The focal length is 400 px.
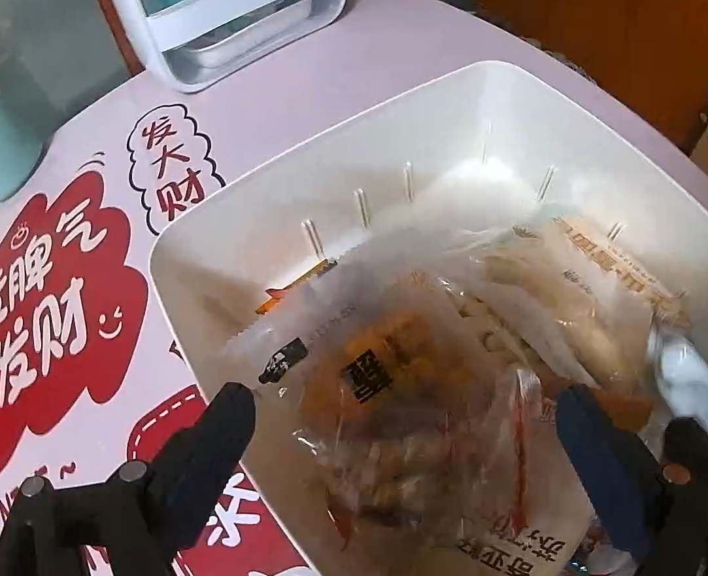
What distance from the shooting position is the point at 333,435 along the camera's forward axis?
155mm

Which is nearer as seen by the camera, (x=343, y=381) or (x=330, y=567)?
(x=330, y=567)

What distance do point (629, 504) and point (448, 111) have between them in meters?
0.24

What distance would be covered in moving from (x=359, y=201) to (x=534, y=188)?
130mm

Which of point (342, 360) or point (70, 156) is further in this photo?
point (70, 156)

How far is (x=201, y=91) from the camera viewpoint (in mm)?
404

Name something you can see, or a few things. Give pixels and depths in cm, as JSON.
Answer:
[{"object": "pink tablecloth", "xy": [287, 97], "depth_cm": 37.1}, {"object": "snack packets", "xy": [404, 405], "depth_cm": 15.6}]

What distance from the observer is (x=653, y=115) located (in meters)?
1.26

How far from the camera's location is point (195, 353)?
0.529ft

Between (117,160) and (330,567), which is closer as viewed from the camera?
(330,567)

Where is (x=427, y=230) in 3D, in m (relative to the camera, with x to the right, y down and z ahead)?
(0.050, -0.039, 0.269)

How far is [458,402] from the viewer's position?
0.16 meters

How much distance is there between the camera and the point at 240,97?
0.38 meters

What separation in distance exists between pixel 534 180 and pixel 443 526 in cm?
23.5

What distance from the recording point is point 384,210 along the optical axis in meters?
0.27

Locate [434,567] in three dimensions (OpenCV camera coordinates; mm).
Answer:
(31, 122, 142)

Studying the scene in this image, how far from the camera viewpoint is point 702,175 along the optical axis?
0.27m

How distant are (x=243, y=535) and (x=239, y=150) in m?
0.30
